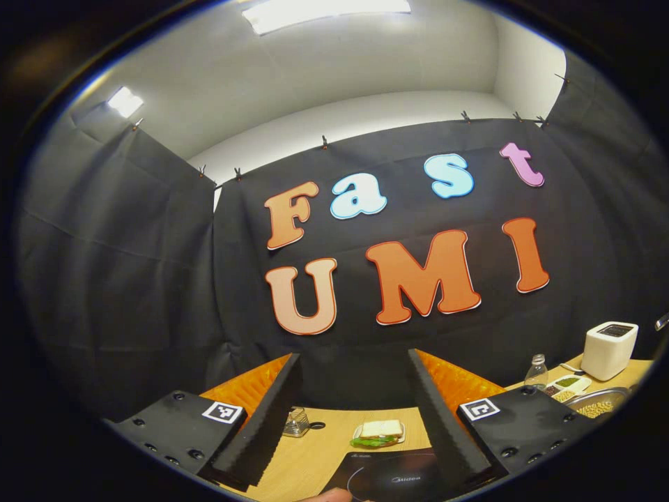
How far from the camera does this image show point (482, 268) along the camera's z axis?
0.584 meters

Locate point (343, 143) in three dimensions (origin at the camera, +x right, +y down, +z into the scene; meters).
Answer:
(0.042, -0.641, 1.042)

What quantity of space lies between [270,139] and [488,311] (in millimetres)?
2882

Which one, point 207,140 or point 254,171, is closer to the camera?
point 254,171

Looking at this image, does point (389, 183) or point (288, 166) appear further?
point (288, 166)

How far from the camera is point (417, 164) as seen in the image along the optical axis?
801mm

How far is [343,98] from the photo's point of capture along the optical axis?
2164 millimetres

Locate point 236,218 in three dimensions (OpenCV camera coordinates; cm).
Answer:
(-51.4, -19.1, 106.7)

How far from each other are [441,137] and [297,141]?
1.890 m

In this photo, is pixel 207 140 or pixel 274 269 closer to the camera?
pixel 274 269

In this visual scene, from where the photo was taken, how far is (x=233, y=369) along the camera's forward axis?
708 millimetres

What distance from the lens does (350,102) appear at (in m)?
2.088

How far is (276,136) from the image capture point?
2344 mm

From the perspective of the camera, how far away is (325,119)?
2154 millimetres

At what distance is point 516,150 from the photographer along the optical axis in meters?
0.593

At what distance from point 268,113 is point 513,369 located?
3452 millimetres

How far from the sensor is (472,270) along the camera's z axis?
594 mm

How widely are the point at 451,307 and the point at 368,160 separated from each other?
0.767m

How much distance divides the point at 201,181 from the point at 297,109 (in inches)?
77.69

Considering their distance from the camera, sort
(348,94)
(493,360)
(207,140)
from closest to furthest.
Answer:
(493,360) < (348,94) < (207,140)

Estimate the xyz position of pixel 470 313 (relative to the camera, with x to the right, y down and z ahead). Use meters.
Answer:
(0.423, 0.223, 0.571)

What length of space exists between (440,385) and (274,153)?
2.723 metres

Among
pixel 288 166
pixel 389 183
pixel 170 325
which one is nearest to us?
pixel 170 325
